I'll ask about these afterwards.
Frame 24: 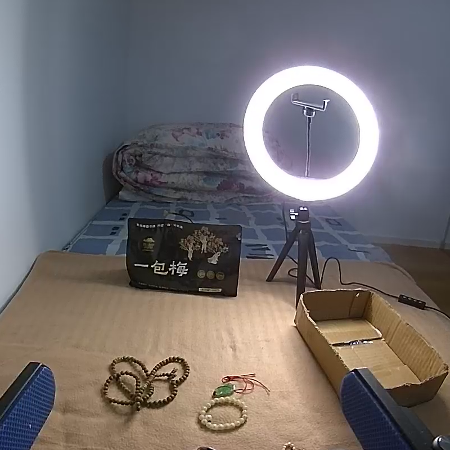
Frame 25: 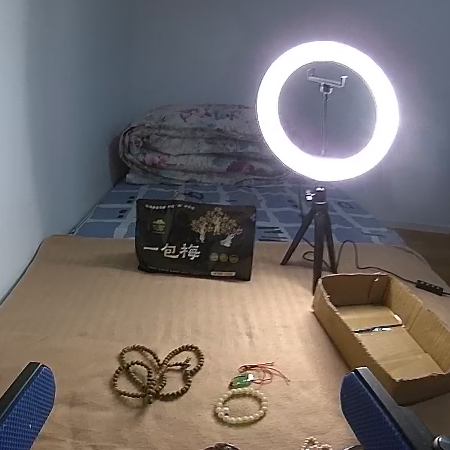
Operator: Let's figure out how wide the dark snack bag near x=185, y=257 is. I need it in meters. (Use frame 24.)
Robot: approximately 0.147 meters
